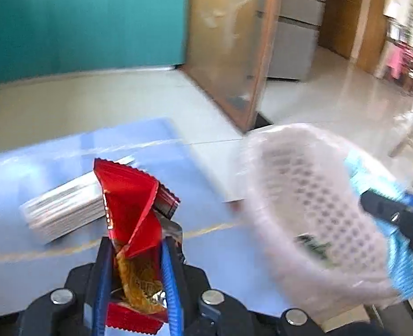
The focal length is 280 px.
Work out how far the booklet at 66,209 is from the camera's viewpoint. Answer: 9.2 inches
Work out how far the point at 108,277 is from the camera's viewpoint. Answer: 3.6 inches
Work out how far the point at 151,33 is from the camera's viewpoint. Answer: 62.4 inches
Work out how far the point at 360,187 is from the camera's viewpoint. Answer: 15.8 inches
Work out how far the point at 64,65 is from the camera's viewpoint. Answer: 57.1 inches
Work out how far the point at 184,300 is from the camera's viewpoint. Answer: 3.1 inches
